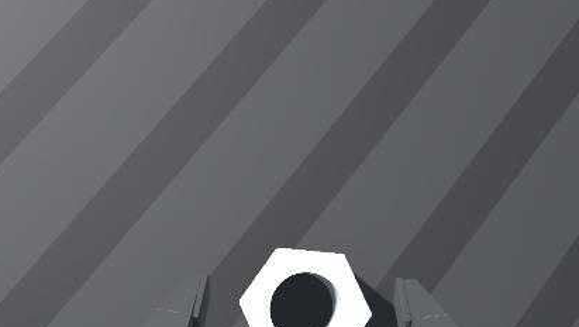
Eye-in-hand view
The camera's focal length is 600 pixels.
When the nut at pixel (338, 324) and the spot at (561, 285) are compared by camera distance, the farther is the spot at (561, 285).
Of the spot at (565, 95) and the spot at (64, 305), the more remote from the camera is the spot at (565, 95).
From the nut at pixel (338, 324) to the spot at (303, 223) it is 4 cm.
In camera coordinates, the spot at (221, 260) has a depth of 22 cm.
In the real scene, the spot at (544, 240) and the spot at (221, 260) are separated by 12 cm, point to point.
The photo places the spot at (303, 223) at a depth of 22 cm.
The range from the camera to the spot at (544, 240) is 23 cm.
